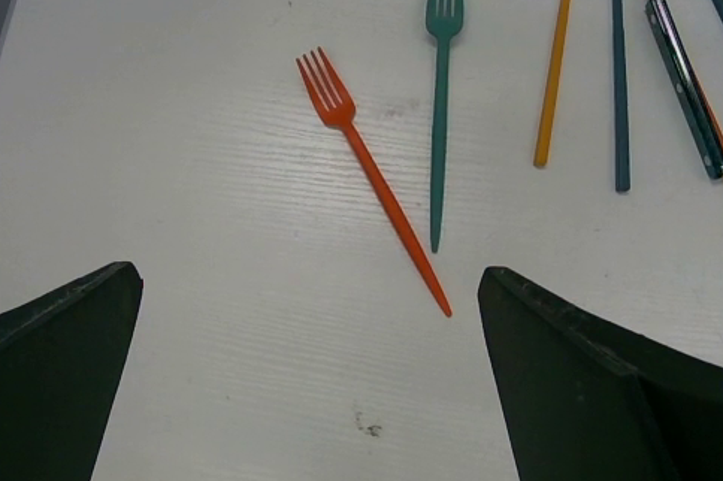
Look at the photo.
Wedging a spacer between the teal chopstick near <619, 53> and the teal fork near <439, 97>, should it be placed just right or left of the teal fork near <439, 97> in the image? right
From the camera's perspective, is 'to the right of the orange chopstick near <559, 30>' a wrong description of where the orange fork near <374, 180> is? yes
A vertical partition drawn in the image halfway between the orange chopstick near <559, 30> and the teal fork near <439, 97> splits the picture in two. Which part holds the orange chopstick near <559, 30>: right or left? right
